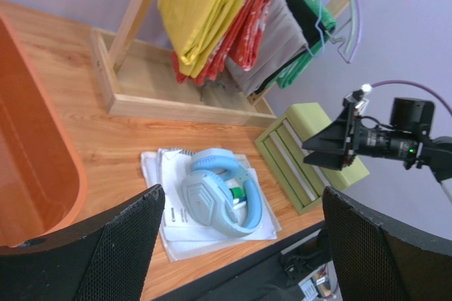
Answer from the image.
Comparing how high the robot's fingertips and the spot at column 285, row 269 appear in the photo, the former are higher.
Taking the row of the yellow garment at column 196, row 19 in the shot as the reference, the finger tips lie below it.
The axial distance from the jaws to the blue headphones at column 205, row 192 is 19.3 cm.
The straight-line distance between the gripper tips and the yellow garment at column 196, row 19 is 45.0 cm.
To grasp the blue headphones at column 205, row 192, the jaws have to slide left.
